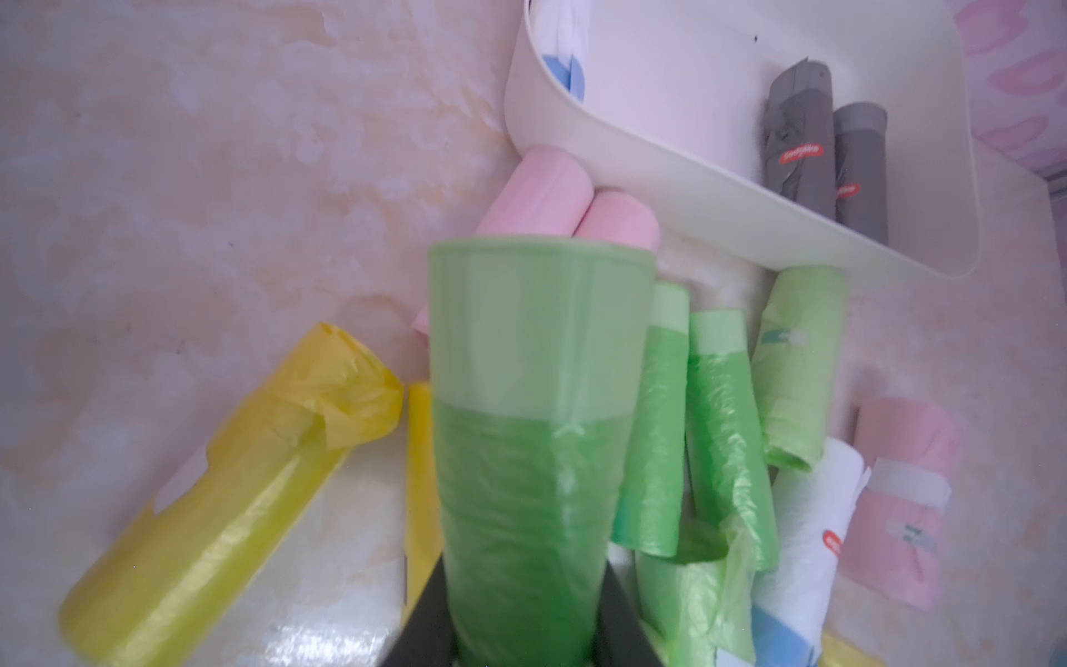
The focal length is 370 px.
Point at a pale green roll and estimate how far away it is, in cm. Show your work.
Position in the image: (694, 589)
Opposite edges: (640, 597), (750, 588)
Size in pixels = √((750 − 640)² + (597 − 588)²) = 110 px
Physical size ≈ 5.7 cm
Depth = focal length × physical size / size in pixels = 370 × 5.7 / 110 = 19.2 cm
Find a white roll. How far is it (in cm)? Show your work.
Position in the image: (817, 496)
Opposite edges: (780, 623), (833, 438)
Size in pixels = √((833 − 780)² + (623 − 438)²) = 192 px
Physical size ≈ 11.4 cm
Depth = focal length × physical size / size in pixels = 370 × 11.4 / 192 = 22.0 cm
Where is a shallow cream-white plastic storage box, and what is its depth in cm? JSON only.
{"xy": [657, 151], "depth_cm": 20.2}
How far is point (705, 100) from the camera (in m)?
0.315
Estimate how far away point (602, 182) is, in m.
0.238
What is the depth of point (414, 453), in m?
0.183
